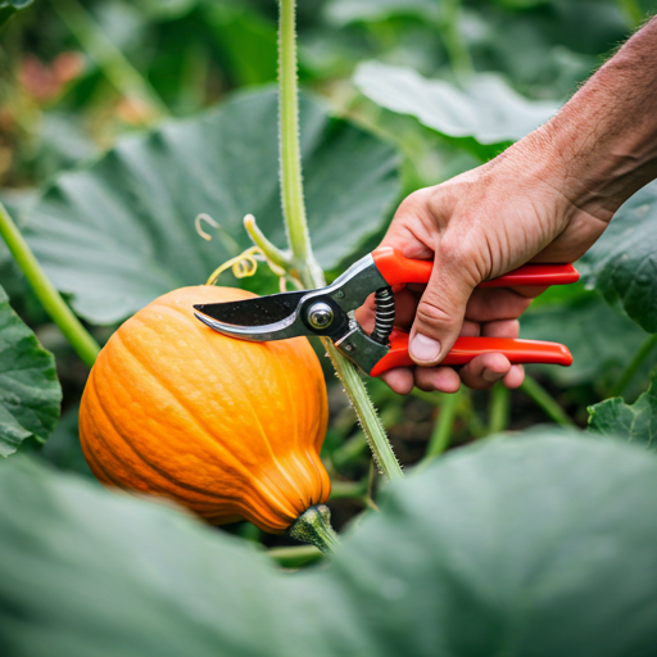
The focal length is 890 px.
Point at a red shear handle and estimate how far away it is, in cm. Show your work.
Pixel: (477, 348)
Endpoints: (372, 368), (567, 350)
Size in the image = sqrt((567 - 372)^2 + (368 - 350)^2) = 196 px
Real size: about 11.0 cm
Depth = focal length * real size / size in the image = 890 * 11.0 / 196 = 49.9 cm
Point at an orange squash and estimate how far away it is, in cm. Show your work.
Pixel: (208, 415)
Endpoints: (98, 361), (329, 481)
Size in the image = sqrt((329 - 98)^2 + (481 - 361)^2) = 260 px
Real size: about 13.4 cm
Depth = focal length * real size / size in the image = 890 * 13.4 / 260 = 45.9 cm
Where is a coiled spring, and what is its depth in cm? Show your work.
Pixel: (384, 315)
Endpoints: (381, 343), (386, 288)
Size in the image = sqrt((386 - 381)^2 + (343 - 288)^2) = 55 px
Real size: about 3.0 cm
Depth = focal length * real size / size in the image = 890 * 3.0 / 55 = 48.5 cm
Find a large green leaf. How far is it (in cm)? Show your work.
Pixel: (198, 175)
Endpoints: (34, 249), (393, 152)
Size in the image = sqrt((393 - 34)^2 + (249 - 152)^2) = 372 px
Real size: about 26.8 cm
Depth = focal length * real size / size in the image = 890 * 26.8 / 372 = 64.1 cm
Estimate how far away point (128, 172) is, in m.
0.66
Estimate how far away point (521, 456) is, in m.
0.36
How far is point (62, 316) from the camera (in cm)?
56.9
